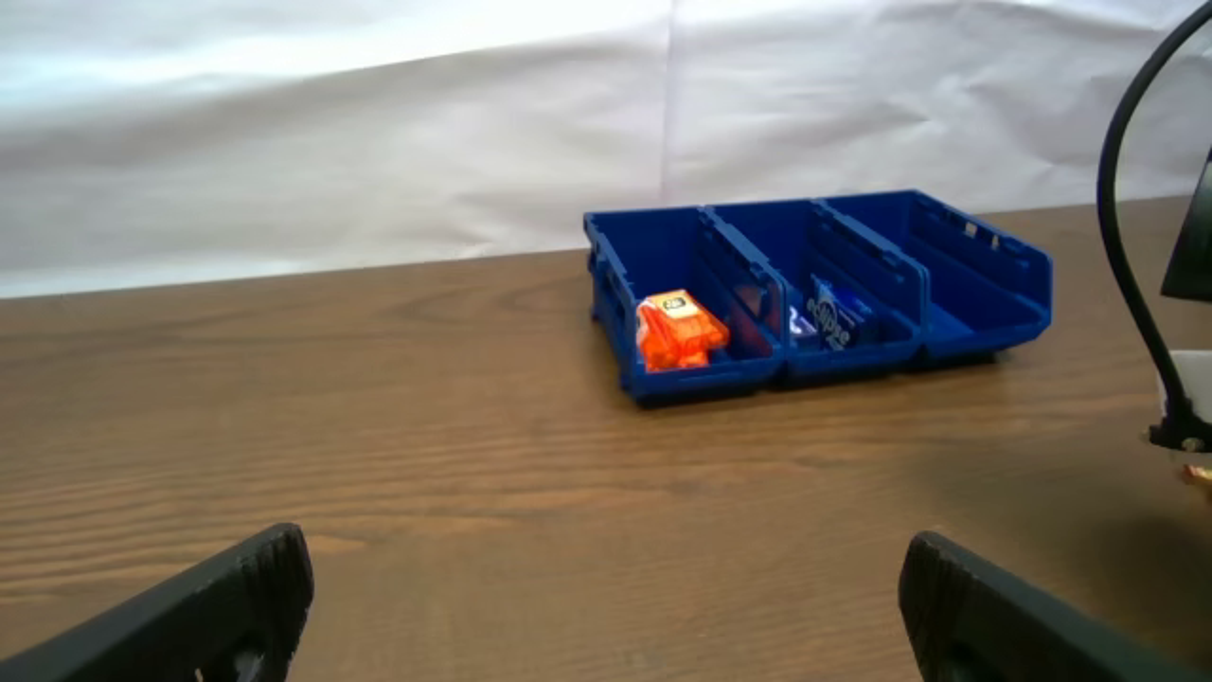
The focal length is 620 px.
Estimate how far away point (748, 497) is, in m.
0.338
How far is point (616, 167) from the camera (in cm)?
58.0
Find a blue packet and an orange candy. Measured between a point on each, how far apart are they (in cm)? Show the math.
Blue packet: at (843, 315), depth ≈ 43.7 cm
Orange candy: at (684, 332), depth ≈ 40.8 cm
Difference across the image ≈ 11.9 cm
Depth difference = 43.7 − 40.8 = 2.9 cm
Total distance = √(difference across the image² + depth difference²) = √(11.9² + 2.9²) = 12.2 cm
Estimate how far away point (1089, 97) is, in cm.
64.2
